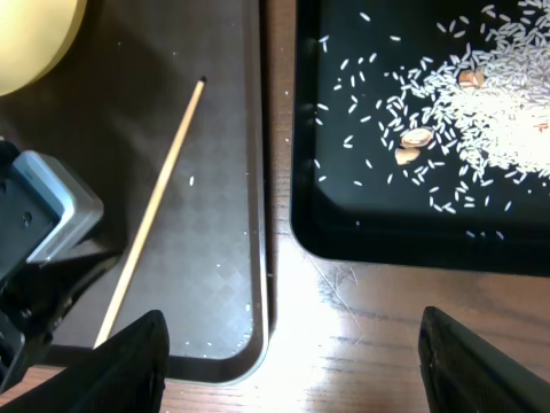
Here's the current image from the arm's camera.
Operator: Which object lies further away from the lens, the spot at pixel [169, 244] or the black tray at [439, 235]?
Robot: spot at pixel [169, 244]
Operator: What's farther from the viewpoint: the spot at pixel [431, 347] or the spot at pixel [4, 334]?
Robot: spot at pixel [4, 334]
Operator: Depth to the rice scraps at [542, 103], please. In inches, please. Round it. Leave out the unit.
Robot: 9
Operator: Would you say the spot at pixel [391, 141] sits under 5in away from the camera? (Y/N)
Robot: N
